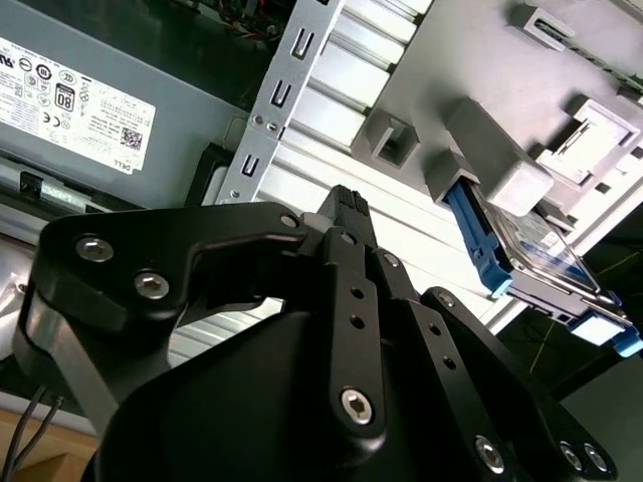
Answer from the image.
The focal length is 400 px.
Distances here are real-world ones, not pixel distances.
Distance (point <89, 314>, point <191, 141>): 148 millimetres
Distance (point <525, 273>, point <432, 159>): 154 millimetres
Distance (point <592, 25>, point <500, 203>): 181 millimetres
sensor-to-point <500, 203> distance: 225 millimetres
